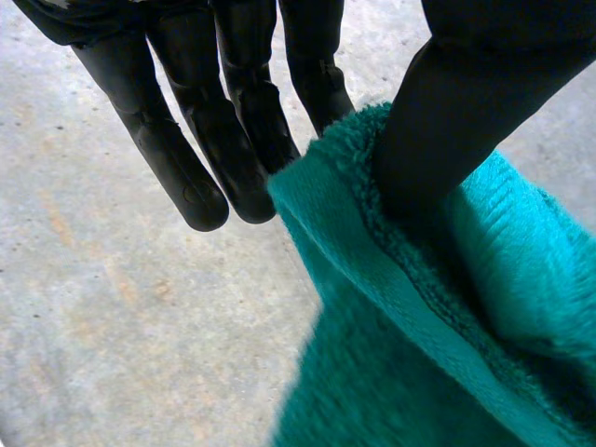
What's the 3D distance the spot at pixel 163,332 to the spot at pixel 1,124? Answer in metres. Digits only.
0.449
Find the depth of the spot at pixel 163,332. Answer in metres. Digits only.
0.658
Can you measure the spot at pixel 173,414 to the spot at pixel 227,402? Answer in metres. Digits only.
0.097
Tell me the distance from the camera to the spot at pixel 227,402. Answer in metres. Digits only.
0.682
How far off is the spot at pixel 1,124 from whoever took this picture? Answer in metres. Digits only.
0.611
